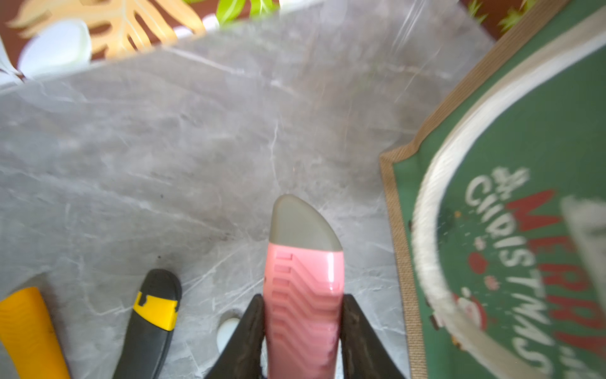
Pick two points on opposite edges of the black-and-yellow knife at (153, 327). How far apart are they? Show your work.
Physical size ≈ 4.0 cm
Endpoints: (129, 321), (172, 333)
Size in pixels = √((172 - 129)² + (333 - 321)²) = 45 px
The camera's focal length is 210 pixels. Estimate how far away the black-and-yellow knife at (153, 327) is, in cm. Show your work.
Distance from the camera = focal length · physical size / size in pixels = 210 · 4.0 / 45 = 18.7 cm
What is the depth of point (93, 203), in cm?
23.6
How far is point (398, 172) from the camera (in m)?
0.262
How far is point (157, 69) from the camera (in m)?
0.295
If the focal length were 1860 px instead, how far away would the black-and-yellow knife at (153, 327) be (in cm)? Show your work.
Distance from the camera = focal length · physical size / size in pixels = 1860 · 4.0 / 45 = 165.3 cm
